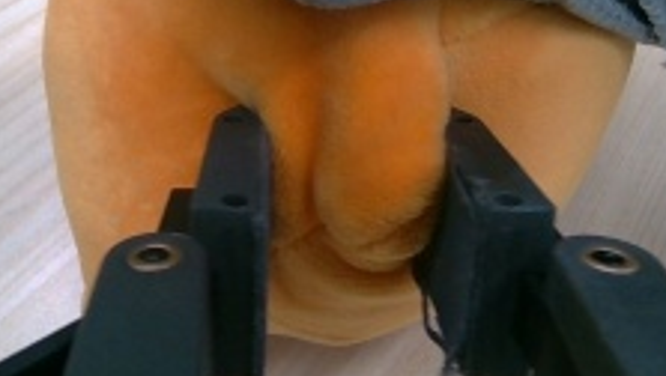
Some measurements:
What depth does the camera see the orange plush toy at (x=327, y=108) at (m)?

0.087 m

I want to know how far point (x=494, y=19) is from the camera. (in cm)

10.6 cm

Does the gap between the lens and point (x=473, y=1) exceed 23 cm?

no

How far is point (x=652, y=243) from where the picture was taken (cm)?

19.0 cm

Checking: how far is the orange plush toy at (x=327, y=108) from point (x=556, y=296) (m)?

0.036 m

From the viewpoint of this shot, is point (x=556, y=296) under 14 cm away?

yes

